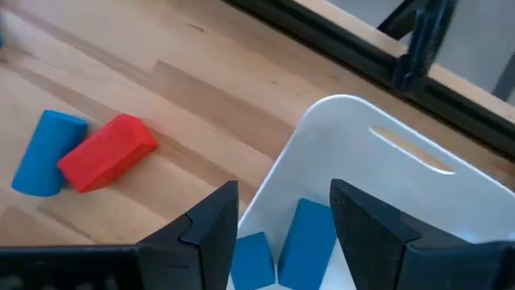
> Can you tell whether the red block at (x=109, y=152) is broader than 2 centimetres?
yes
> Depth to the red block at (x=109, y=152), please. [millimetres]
roughly 194 millimetres
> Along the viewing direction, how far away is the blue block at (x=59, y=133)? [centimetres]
roughly 19.7 centimetres
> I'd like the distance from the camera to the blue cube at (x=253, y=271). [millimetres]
roughly 191 millimetres
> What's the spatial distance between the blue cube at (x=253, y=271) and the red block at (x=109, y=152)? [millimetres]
roughly 138 millimetres
